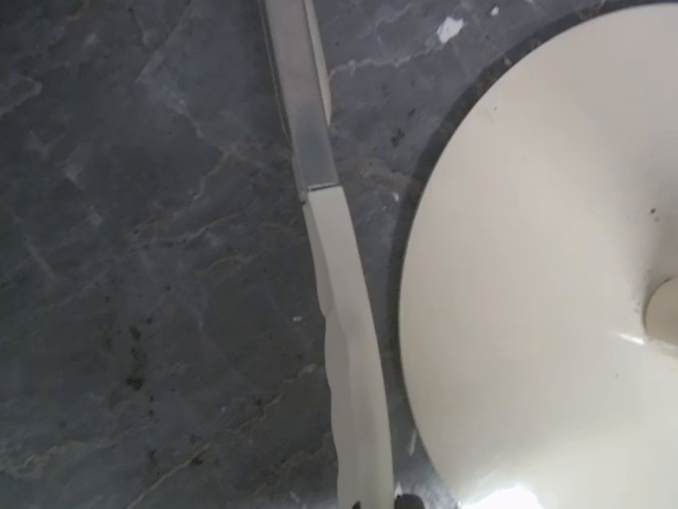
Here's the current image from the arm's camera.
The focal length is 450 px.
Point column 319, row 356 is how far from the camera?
Roughly 106 millimeters.
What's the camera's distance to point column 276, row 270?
Roughly 105 millimeters from the viewpoint.
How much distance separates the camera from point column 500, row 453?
102 millimeters from the camera.
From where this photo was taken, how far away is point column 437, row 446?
It's roughly 102 millimeters from the lens.
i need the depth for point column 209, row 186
Roughly 105 millimeters from the viewpoint.
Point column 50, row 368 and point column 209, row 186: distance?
Just about 51 millimeters.
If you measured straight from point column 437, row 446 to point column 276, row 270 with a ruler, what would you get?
Approximately 53 millimeters.
